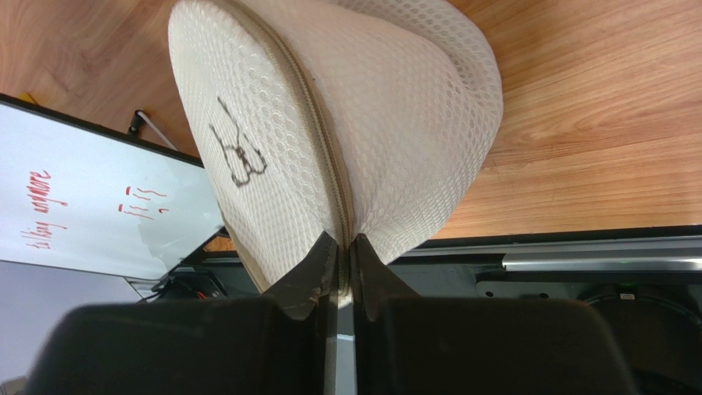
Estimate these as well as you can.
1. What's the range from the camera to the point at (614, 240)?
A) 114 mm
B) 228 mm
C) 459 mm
B)
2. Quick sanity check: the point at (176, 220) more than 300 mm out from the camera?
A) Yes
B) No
A)
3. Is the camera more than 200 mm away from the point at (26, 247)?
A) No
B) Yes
B)
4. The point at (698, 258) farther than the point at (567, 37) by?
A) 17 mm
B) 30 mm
B)
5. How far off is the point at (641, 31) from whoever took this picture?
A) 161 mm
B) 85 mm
A)
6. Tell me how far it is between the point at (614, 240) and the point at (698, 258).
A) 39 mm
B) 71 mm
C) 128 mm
A)
